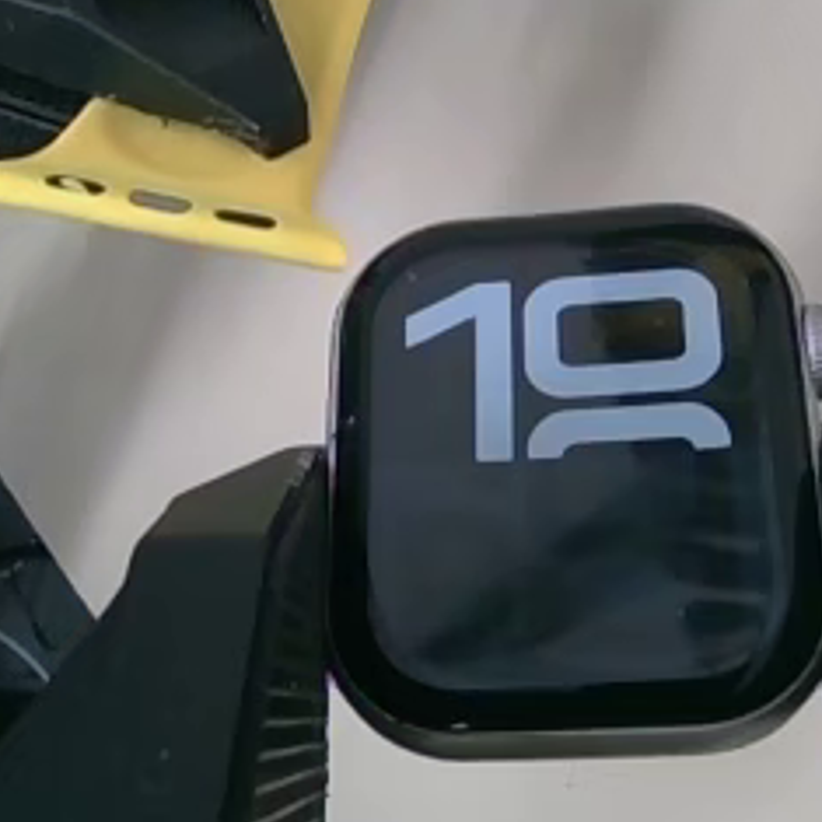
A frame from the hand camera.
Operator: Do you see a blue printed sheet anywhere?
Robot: no
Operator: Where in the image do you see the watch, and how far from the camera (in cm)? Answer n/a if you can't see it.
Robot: (585, 480), 9.7 cm
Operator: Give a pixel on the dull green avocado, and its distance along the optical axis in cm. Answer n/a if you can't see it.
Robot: n/a
